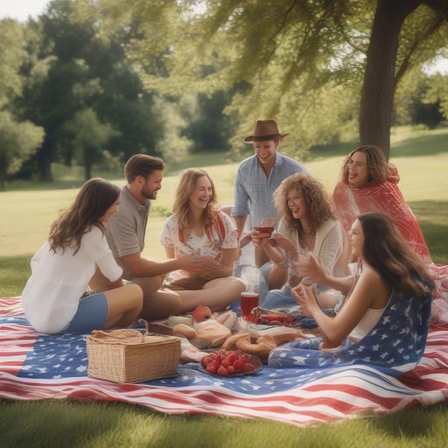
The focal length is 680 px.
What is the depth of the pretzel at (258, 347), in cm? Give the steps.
Opposite edges: (239, 337), (271, 350)
Actual span: about 24.6 cm
Span in pixels = sqrt((271 - 239)^2 + (350 - 337)^2) = 35 px
Distance = focal length * actual span / span in pixels = 680 * 24.6 / 35 = 477.9 cm
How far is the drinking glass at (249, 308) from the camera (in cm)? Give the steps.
Opposite edges: (250, 283), (247, 332)
Actual span: about 35.9 cm
Span in pixels = sqrt((250 - 247)^2 + (332 - 283)^2) = 49 px
Distance = focal length * actual span / span in pixels = 680 * 35.9 / 49 = 498.2 cm
